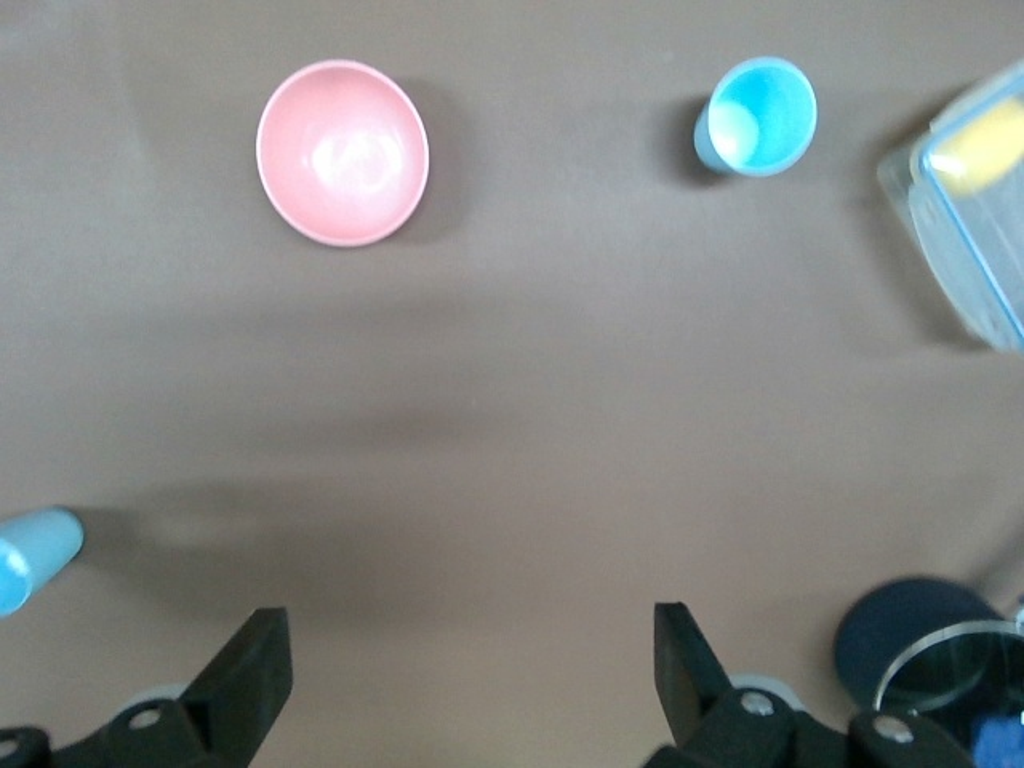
Estimate the distance between the camera and the light-blue cup at (759, 119). 50.5 cm.
Could a parallel gripper set to 6 cm close around the pink bowl at (343, 156)? (yes/no) No.
